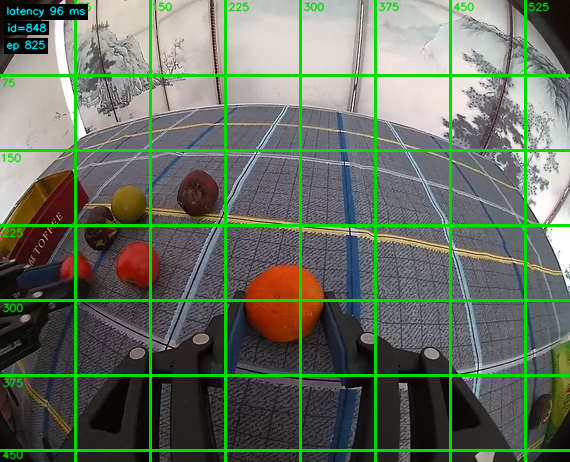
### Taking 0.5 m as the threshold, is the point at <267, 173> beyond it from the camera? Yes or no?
No

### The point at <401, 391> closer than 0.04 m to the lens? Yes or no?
No

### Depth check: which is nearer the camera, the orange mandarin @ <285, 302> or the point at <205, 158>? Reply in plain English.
Of the orange mandarin @ <285, 302> and the point at <205, 158>, the lower depth value goes to the orange mandarin @ <285, 302>.

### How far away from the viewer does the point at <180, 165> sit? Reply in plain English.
From where the picture was taken, the point at <180, 165> is about 0.235 m away.

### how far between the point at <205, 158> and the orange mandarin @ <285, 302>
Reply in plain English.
From the point at <205, 158> to the orange mandarin @ <285, 302> it is 0.215 m.

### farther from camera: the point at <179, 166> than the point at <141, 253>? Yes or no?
Yes

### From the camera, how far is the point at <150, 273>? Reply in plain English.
The camera's distance to the point at <150, 273> comes out to 0.121 m.

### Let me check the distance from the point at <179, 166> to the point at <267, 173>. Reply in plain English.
Between the point at <179, 166> and the point at <267, 173>, the distance is 0.114 m.

